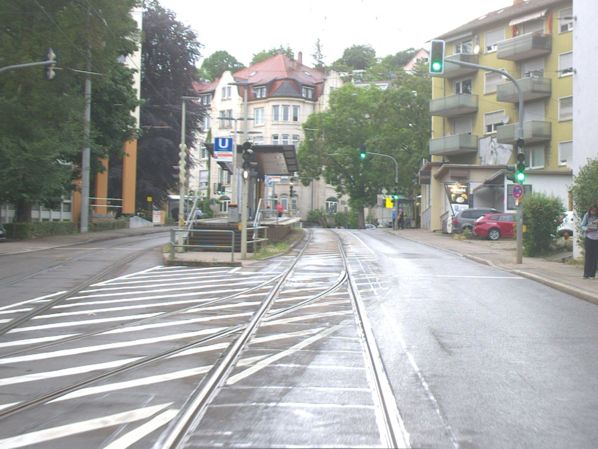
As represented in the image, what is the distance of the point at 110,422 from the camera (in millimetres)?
8995

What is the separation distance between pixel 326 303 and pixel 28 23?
4513cm

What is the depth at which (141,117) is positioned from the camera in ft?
224

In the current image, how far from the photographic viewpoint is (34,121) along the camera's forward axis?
52.3 metres

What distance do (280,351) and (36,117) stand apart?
39575 mm

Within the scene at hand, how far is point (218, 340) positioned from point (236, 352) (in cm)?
132

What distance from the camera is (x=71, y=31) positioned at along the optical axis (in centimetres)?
5284

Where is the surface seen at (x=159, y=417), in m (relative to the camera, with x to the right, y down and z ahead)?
(-1.01, 1.38, 9.27)

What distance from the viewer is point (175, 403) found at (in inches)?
393

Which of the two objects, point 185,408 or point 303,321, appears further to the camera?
point 303,321

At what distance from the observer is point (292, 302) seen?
820 inches

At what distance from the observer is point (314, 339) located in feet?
49.4

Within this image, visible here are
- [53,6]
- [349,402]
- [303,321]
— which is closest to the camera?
[349,402]

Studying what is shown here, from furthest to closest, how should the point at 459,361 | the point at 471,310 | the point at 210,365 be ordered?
the point at 471,310 > the point at 459,361 > the point at 210,365

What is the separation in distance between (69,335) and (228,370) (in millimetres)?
3606

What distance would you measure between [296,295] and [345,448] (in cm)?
1423

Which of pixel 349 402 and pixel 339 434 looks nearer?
pixel 339 434

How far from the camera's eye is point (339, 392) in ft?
35.1

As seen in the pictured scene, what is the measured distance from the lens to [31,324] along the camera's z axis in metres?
16.3

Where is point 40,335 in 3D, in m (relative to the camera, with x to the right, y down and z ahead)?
(-2.97, 1.27, 14.77)

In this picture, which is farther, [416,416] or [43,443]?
[416,416]

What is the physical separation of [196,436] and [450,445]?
5.57 feet

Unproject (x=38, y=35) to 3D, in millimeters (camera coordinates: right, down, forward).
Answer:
(-10822, -7798, 53334)
